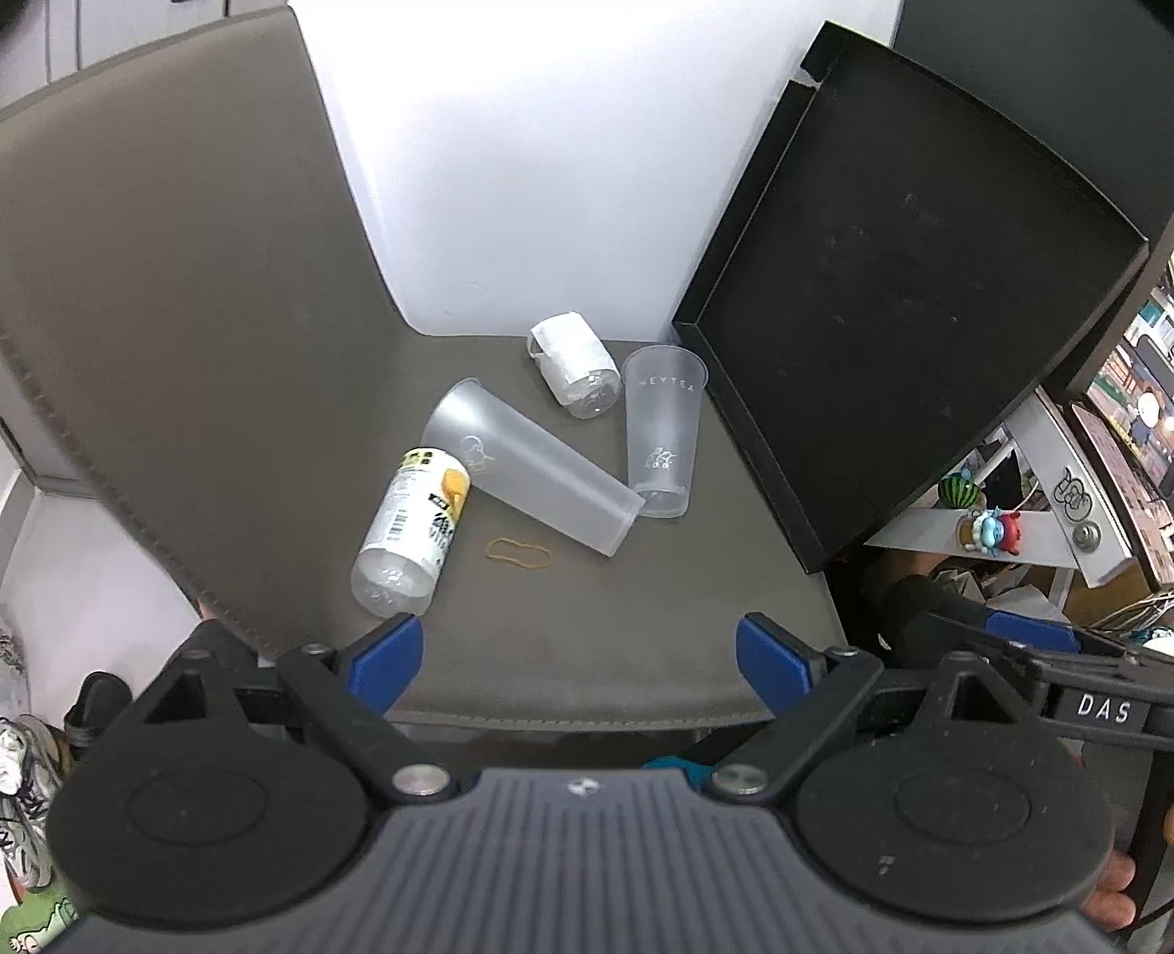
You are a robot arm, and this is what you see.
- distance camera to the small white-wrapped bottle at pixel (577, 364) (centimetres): 51
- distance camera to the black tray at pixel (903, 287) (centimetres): 38
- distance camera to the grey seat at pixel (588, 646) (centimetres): 41
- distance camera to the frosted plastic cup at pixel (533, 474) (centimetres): 44
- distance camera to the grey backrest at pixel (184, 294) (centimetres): 21
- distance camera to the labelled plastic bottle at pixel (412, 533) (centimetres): 37
